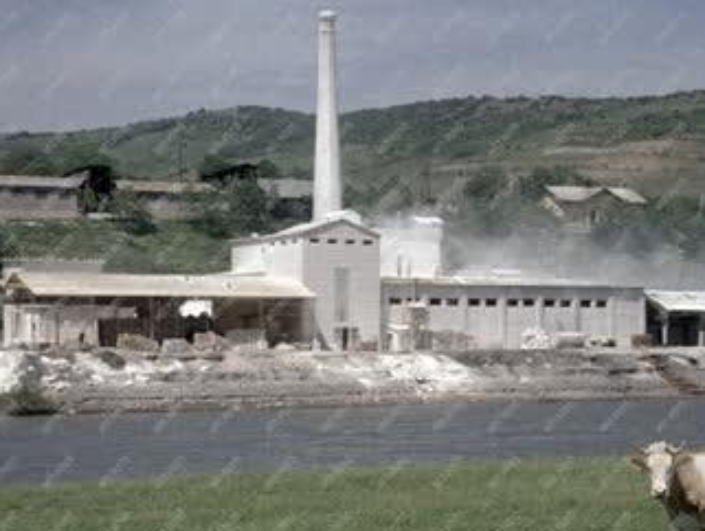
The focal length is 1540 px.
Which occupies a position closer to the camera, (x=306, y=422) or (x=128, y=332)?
(x=306, y=422)

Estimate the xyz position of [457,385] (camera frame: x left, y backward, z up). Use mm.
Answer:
(-4169, -60927, -4731)

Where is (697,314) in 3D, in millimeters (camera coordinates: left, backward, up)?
(-17698, -78530, -2546)

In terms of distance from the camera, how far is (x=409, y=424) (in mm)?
46998

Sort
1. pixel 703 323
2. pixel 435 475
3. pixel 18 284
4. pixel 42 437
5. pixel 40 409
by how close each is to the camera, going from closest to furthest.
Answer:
pixel 435 475, pixel 42 437, pixel 40 409, pixel 18 284, pixel 703 323

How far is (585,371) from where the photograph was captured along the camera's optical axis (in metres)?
64.1

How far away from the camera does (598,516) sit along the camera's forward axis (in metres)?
16.1

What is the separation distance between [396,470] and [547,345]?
46221mm

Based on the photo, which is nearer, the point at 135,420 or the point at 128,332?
the point at 135,420

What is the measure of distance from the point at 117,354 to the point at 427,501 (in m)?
40.9

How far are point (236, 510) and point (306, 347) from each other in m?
46.1

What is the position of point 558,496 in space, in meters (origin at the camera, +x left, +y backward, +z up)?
(-2.45, -18.26, -2.75)

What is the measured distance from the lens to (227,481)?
2280 centimetres

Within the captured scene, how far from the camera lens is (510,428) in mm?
45040

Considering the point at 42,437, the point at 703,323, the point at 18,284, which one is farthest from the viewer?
the point at 703,323

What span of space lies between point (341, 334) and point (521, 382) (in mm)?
9024

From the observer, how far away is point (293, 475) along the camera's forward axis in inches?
932

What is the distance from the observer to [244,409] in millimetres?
55790

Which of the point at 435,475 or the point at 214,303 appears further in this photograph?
the point at 214,303

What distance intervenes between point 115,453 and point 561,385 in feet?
93.5

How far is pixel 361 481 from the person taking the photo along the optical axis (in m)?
22.0

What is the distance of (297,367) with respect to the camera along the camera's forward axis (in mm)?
59375

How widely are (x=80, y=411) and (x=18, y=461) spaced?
18.6 m
